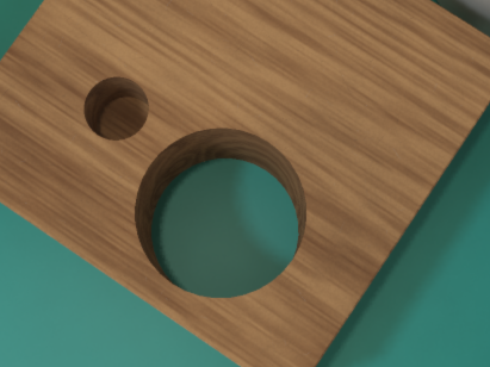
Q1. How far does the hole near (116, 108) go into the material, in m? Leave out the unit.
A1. 0.02

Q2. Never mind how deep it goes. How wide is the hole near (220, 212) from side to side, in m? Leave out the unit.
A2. 0.05

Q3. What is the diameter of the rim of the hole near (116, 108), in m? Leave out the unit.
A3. 0.02

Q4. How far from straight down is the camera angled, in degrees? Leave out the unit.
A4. 10

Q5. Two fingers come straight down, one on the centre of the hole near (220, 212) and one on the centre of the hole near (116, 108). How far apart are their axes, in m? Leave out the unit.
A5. 0.05

